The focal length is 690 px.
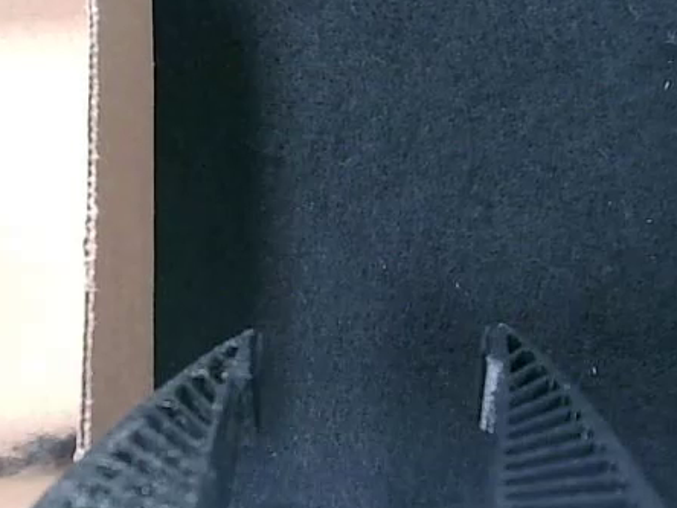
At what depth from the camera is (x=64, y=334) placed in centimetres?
17.3

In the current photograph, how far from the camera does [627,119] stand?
0.592 feet

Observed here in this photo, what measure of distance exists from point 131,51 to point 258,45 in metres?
0.039

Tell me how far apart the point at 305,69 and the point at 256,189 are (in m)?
0.036

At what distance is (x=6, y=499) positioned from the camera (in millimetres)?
146

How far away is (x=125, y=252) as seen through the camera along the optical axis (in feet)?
0.497

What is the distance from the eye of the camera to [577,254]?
17.3 centimetres

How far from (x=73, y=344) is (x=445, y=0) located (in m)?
0.134

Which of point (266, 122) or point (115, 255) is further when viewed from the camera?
point (266, 122)

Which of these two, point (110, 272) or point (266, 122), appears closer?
point (110, 272)

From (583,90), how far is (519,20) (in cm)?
2.6

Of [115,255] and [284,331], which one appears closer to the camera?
[115,255]

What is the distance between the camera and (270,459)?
0.544 feet

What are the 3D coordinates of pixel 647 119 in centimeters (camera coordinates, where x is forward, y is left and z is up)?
(18.0, -7.9, 3.4)

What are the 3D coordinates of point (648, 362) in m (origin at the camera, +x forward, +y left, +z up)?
(0.167, -0.074, -0.026)

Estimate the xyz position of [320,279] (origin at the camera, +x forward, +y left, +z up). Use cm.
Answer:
(17.5, 0.4, -0.7)

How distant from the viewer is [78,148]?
0.605 feet

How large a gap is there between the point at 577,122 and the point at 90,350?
0.131 m

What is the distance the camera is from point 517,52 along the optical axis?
18.6 centimetres

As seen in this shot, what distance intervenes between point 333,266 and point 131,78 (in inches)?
2.60

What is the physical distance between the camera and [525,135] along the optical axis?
0.593 ft
